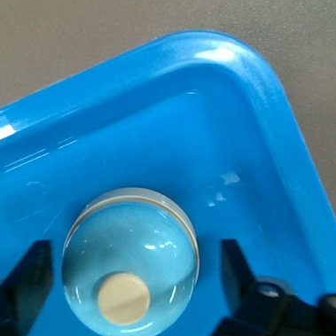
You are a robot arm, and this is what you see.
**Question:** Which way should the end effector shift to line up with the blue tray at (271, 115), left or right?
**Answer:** right

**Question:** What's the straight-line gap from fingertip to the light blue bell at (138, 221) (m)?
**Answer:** 0.031

